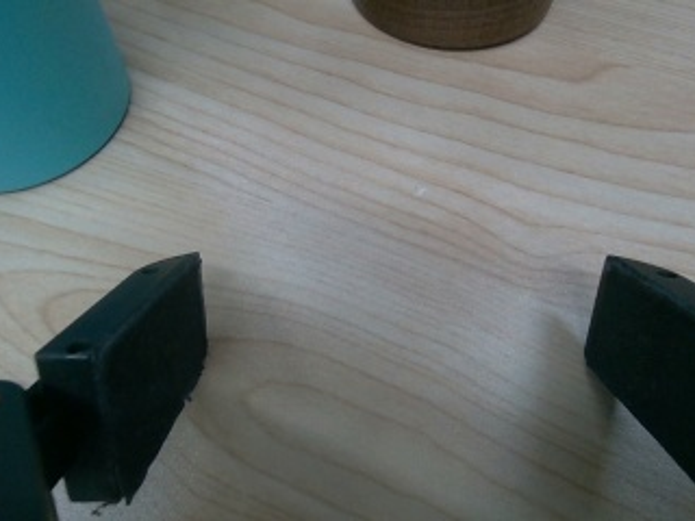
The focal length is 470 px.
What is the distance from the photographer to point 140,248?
112 mm

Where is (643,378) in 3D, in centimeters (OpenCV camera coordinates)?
(4.7, 1.9, 7.5)

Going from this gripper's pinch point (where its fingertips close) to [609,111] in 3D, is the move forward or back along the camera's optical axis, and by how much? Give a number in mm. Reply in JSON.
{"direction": "forward", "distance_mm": 18}

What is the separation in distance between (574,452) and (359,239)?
0.063 m

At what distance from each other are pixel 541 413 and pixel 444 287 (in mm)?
32

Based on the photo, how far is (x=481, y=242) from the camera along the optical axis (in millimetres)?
112

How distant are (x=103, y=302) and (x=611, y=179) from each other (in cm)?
11.9

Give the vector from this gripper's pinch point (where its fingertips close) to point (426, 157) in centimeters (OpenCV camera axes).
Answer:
(1.2, -3.6, 1.1)

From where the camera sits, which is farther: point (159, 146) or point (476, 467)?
point (159, 146)

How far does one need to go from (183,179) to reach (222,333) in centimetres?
4.4

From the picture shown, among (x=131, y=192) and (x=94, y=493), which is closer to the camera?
(x=94, y=493)

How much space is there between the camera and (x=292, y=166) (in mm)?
123

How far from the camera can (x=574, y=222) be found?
4.49 inches

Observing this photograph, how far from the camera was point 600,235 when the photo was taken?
0.369 ft

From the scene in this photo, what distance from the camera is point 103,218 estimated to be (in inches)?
4.55

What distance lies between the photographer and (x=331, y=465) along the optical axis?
0.294ft

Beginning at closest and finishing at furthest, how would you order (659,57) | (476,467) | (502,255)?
1. (476,467)
2. (502,255)
3. (659,57)

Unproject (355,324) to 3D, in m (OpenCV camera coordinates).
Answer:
(0.002, 0.014, 0.103)

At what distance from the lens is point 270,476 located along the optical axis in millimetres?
89

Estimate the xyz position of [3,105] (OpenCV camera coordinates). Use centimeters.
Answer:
(-7.4, -3.3, 10.0)

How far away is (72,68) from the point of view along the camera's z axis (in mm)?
108

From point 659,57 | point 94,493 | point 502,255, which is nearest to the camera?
point 94,493

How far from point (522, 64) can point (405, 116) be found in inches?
1.64

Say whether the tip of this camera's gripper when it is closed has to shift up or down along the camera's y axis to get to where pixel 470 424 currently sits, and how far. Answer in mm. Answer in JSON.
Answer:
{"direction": "down", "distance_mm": 24}

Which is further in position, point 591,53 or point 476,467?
point 591,53

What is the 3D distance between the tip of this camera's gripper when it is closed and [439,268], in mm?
14
